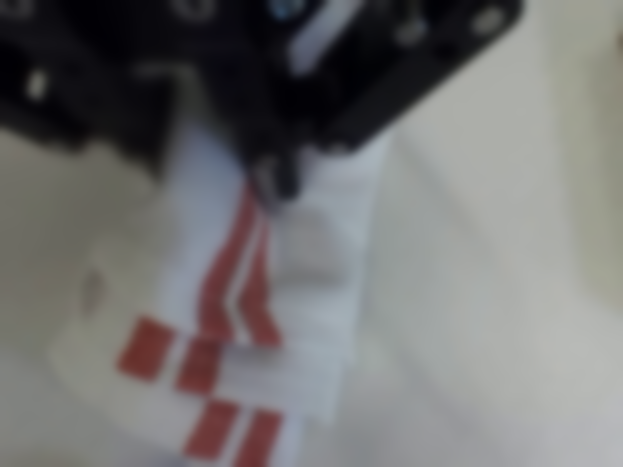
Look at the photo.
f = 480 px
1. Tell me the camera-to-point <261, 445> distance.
148mm
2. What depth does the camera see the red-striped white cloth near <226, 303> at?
141mm
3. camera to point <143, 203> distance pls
134mm
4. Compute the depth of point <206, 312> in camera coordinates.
136mm
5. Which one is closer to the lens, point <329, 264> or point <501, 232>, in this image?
Point <329, 264>
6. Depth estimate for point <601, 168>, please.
205mm
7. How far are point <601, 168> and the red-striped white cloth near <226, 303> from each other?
172mm
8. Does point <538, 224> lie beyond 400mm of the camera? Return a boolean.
False
